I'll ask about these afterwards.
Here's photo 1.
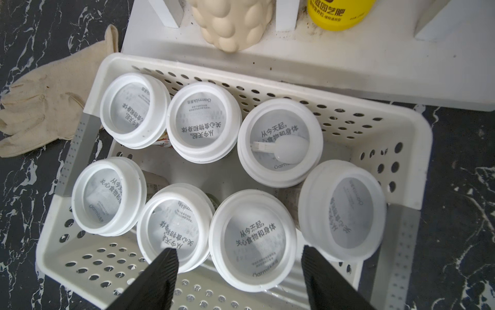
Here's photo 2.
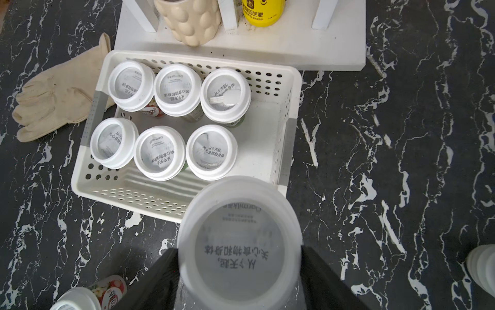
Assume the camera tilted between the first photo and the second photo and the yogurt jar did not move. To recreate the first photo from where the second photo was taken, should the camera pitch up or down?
Up.

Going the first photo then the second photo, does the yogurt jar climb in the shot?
Yes.

